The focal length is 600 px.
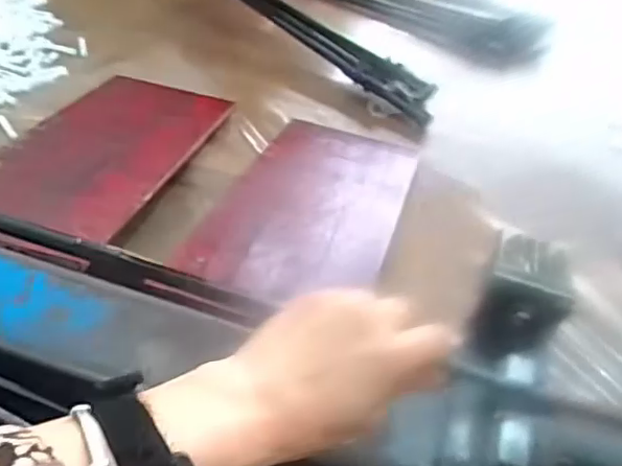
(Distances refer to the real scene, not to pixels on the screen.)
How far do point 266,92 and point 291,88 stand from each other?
0.05 m

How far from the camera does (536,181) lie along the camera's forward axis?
96.1 centimetres

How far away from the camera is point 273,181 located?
64.6cm

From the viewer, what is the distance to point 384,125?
31.57 inches

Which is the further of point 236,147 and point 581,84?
point 581,84

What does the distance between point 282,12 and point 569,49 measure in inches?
16.58

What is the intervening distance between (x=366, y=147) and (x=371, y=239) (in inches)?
7.87

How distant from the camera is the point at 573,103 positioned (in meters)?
0.87

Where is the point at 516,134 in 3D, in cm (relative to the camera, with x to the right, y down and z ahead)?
(34.0, -16.3, 98.6)

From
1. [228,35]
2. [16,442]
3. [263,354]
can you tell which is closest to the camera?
[16,442]

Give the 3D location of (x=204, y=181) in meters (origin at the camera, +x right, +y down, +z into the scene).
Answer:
(-0.113, -0.055, 0.629)

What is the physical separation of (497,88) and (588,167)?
0.23 meters

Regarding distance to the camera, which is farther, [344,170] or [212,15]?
[212,15]

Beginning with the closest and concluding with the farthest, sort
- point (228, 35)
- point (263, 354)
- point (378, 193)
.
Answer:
1. point (263, 354)
2. point (378, 193)
3. point (228, 35)

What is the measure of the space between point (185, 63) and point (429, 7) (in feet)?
1.45

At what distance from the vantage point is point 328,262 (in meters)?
0.53

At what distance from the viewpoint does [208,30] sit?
934mm

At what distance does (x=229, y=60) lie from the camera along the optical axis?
0.94 meters

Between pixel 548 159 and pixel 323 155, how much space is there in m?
0.42

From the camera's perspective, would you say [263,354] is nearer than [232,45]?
Yes

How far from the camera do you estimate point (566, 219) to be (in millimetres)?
911

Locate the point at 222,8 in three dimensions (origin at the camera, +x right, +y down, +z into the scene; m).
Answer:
(-0.138, -0.348, 0.914)

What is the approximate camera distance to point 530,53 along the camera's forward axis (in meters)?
0.93
